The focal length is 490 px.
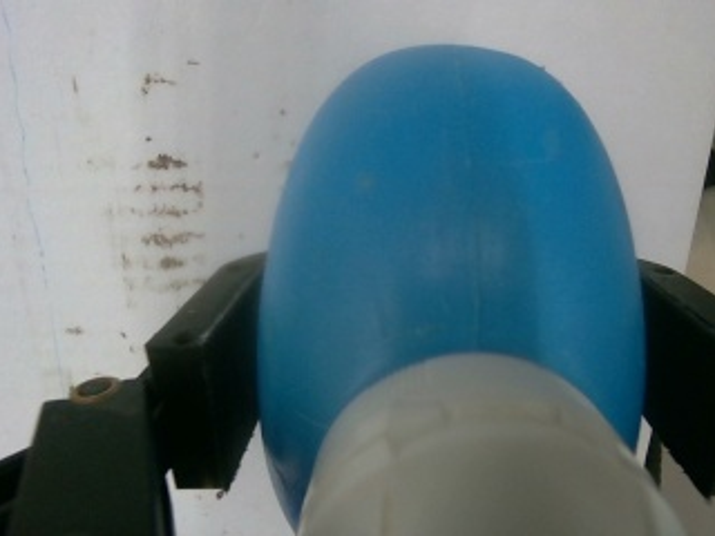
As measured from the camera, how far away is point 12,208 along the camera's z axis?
23.0cm

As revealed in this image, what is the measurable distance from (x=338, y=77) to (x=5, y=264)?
0.177 metres

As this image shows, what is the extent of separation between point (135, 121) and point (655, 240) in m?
0.238

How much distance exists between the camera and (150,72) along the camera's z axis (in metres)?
0.210

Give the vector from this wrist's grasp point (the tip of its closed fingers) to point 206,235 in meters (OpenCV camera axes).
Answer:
(-0.086, -0.022, 0.114)

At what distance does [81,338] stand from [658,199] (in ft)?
0.913

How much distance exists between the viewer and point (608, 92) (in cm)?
19.9

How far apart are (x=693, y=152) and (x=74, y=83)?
270 millimetres

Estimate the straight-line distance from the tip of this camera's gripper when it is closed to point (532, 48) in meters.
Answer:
0.142

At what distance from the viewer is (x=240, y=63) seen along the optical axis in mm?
207

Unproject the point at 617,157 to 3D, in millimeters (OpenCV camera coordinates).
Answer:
(115, -49, 205)

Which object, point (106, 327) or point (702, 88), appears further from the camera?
point (106, 327)

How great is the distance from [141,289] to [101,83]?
0.091m

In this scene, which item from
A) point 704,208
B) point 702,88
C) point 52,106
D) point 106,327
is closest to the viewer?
point 702,88

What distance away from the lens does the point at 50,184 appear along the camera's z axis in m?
0.225

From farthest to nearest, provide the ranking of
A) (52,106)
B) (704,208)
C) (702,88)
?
(704,208) > (52,106) > (702,88)

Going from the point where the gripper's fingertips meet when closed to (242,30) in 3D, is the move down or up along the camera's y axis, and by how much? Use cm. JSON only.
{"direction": "up", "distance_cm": 10.6}

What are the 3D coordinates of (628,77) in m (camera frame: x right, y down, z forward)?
(0.116, -0.081, 0.197)

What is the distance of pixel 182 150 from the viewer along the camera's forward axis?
218 mm

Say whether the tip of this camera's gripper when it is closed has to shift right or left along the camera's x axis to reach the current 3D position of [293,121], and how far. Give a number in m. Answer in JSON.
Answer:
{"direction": "left", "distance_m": 0.045}

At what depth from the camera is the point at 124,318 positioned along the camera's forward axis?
239mm

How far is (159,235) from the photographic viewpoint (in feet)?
0.748

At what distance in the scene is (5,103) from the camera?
0.715ft

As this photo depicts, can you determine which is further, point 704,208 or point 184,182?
point 704,208

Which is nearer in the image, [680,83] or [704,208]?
[680,83]

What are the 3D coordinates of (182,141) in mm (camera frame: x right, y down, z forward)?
(-76, -55, 216)

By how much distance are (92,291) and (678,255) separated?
0.275 m
